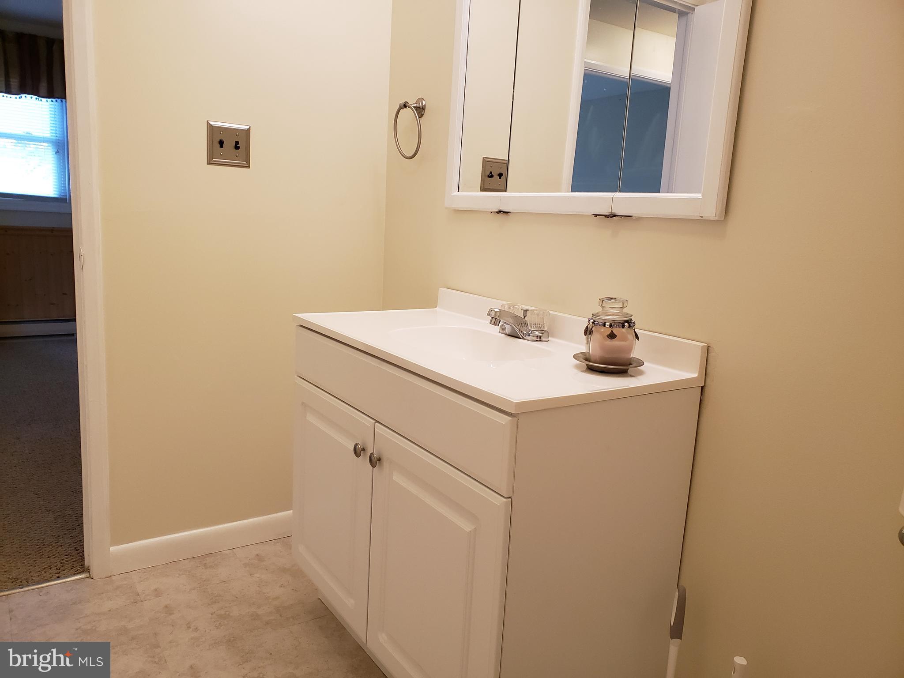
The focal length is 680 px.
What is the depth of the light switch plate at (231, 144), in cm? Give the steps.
Opposite edges: (228, 123), (228, 166)
Physical span ~ 12.6 cm
Span in pixels = 166 - 123 = 43 px
Distance from the camera = focal length * physical span / span in pixels = 680 * 12.6 / 43 = 199.3 cm
